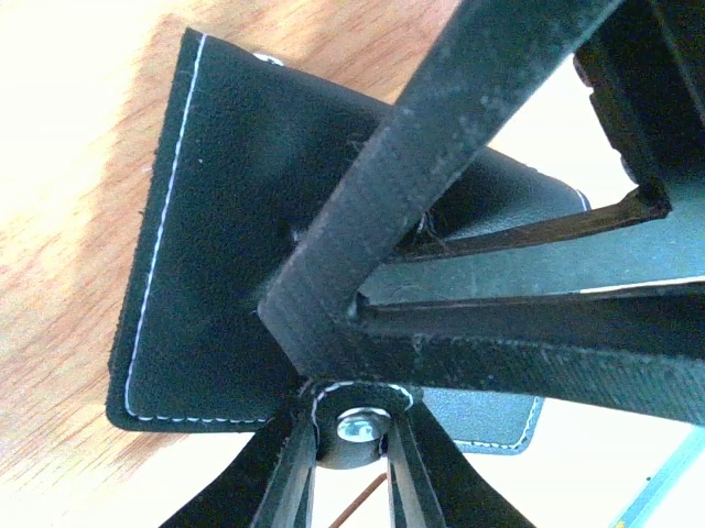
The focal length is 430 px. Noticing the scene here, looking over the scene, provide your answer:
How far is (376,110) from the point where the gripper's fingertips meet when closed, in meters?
0.07

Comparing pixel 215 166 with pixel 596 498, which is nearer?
pixel 215 166

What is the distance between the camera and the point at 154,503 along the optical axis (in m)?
0.10

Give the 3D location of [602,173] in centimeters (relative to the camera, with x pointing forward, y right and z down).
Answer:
(13.8, 8.1, -2.8)

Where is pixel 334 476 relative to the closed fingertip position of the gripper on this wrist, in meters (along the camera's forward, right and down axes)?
(0.022, -0.005, 0.026)

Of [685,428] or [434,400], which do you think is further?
[685,428]

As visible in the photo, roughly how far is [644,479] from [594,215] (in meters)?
0.16

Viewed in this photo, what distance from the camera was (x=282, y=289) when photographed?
0.06 m

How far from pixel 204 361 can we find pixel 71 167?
4.6cm

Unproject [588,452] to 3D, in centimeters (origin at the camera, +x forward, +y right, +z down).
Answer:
(15.9, 8.9, 7.1)

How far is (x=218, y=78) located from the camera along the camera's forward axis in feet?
0.27

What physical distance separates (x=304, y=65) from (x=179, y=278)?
0.06 meters

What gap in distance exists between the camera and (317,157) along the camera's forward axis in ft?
0.30

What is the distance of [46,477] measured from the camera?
0.09 meters

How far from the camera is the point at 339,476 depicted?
118 mm

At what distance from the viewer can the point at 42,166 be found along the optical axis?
0.268 ft

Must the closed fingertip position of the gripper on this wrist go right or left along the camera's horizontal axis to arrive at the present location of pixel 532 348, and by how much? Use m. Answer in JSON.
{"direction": "right", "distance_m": 0.020}

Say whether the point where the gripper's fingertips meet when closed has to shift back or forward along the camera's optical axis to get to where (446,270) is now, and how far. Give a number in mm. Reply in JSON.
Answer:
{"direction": "back", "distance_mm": 19}

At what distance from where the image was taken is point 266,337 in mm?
94

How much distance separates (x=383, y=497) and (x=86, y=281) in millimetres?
98

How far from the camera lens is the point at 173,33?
0.283 feet

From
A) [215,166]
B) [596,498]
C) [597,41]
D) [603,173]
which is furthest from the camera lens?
[596,498]

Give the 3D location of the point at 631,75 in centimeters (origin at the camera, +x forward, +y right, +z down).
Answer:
(6.5, 4.3, -2.8)

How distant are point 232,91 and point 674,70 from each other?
0.243ft

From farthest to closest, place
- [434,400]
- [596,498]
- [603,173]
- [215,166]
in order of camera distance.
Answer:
1. [596,498]
2. [603,173]
3. [434,400]
4. [215,166]
